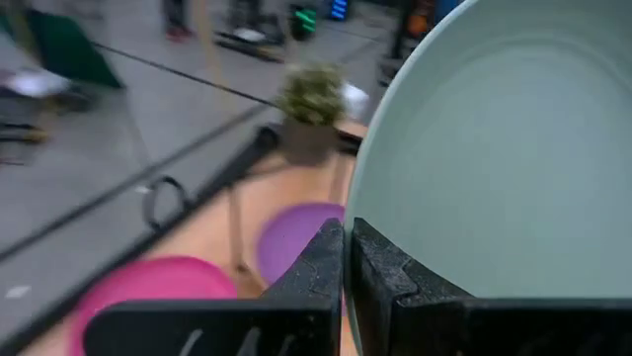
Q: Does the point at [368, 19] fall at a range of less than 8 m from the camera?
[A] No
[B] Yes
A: [B] Yes
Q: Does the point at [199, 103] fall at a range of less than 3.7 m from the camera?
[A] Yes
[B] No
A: [A] Yes
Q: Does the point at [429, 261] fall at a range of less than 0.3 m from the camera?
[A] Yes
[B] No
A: [A] Yes
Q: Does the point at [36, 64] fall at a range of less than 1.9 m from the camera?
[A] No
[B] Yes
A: [A] No
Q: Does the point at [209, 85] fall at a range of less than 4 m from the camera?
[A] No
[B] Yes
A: [B] Yes
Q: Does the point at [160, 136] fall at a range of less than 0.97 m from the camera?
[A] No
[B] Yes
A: [A] No
